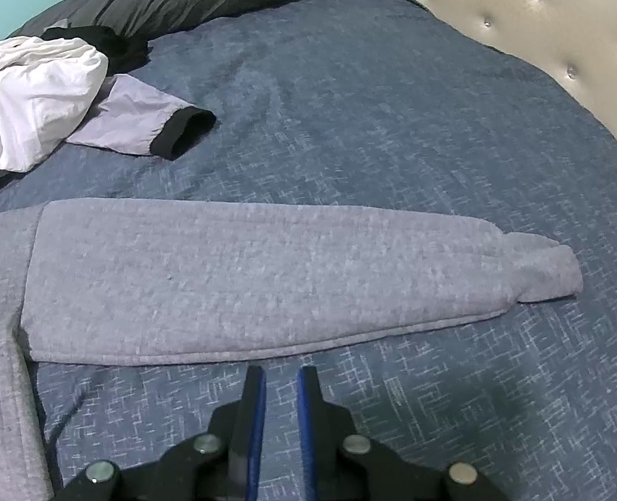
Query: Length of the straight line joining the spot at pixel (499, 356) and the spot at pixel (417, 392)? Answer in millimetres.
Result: It's about 64 mm.
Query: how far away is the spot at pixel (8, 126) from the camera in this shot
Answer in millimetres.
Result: The spot at pixel (8, 126) sits about 341 mm away.
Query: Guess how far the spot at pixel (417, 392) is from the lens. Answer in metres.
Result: Depth: 0.197 m.
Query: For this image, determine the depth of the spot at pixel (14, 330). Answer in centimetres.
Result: About 21.9 cm from the camera.
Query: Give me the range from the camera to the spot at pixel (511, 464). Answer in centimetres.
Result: It's roughly 15.3 cm from the lens.
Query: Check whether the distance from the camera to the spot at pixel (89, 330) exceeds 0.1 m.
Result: yep
